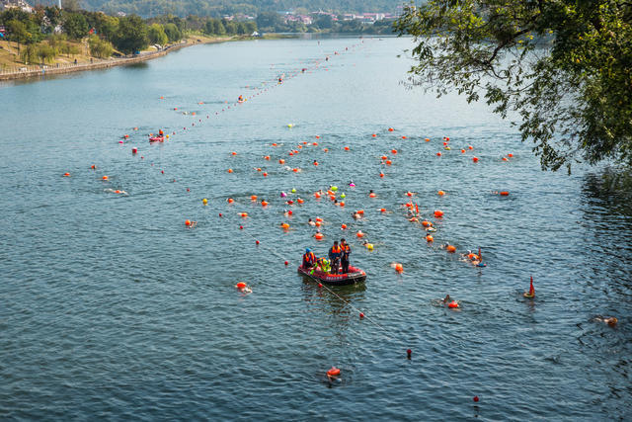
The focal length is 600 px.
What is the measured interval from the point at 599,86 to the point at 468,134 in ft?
161

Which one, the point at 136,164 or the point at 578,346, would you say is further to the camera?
the point at 136,164

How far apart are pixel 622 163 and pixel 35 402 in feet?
177

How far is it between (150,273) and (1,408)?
14.2 m

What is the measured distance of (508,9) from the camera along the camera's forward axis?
95.1 feet

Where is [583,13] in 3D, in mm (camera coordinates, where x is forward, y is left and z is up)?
(24484, -10919, 8073)

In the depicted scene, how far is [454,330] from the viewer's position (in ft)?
102

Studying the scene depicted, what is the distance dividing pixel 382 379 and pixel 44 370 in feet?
53.1

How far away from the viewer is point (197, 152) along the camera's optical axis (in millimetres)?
74250

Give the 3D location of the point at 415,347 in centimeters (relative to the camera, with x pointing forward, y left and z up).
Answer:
(2970, -492, -676)

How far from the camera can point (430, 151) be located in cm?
7138

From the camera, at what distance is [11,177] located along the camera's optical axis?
2491 inches

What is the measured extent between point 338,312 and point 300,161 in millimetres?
35482

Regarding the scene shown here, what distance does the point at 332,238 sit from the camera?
4416 centimetres

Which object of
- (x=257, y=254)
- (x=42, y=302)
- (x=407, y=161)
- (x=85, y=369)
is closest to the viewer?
(x=85, y=369)

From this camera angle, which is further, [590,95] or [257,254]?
[257,254]

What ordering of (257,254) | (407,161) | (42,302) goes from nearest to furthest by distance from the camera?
(42,302) < (257,254) < (407,161)

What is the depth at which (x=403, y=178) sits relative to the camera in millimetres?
59750

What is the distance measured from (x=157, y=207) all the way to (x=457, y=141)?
131 feet

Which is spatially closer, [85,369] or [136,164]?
[85,369]

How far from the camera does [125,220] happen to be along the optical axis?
4922 centimetres

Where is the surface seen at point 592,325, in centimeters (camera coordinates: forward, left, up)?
(3120, -1438, -597)

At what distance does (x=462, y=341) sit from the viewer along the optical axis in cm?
2998
